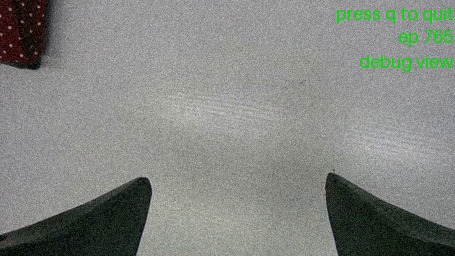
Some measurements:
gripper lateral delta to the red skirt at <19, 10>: left by 25.3 centimetres
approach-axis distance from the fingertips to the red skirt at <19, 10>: 25.6 centimetres
